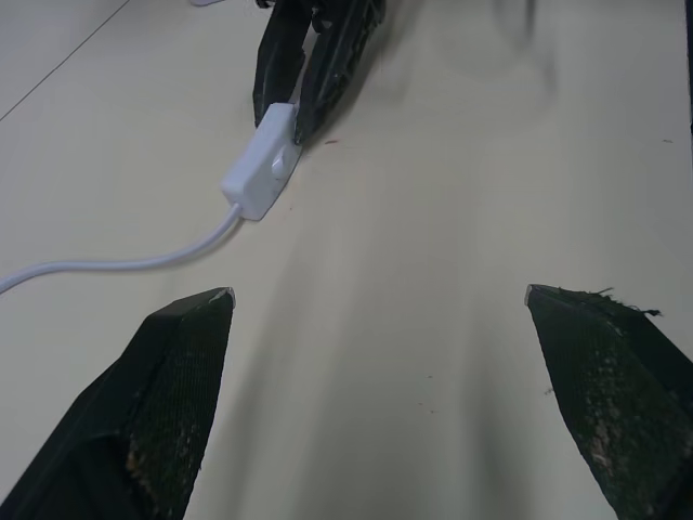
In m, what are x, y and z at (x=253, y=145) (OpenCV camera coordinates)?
(-0.043, -0.054, 0.198)

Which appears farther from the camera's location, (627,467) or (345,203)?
(345,203)

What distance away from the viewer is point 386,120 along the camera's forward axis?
22.8 centimetres

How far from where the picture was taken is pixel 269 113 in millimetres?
207

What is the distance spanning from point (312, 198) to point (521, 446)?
0.447 feet

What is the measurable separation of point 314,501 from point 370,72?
0.22 metres

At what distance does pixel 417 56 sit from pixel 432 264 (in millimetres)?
143

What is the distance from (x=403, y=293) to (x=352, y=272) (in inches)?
0.94

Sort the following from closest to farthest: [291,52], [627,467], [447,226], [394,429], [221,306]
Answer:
[627,467]
[221,306]
[394,429]
[447,226]
[291,52]

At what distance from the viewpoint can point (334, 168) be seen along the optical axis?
0.708ft

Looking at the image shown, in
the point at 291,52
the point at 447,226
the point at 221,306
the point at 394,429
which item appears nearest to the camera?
the point at 221,306

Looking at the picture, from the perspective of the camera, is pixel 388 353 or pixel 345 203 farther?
pixel 345 203

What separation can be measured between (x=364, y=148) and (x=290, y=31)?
7.6 centimetres

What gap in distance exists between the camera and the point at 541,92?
222mm

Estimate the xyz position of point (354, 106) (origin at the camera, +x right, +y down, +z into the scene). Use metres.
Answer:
(0.005, -0.086, 0.237)

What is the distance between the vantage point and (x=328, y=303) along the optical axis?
0.582 ft

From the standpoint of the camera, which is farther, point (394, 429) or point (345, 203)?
point (345, 203)

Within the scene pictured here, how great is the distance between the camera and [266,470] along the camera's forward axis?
0.15 meters

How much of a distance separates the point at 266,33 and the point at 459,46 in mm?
113

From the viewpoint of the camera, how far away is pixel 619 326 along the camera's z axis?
0.07 metres

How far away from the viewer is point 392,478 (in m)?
0.14

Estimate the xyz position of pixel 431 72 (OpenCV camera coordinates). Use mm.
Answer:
(49, -109, 243)

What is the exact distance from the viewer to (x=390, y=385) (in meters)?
0.16
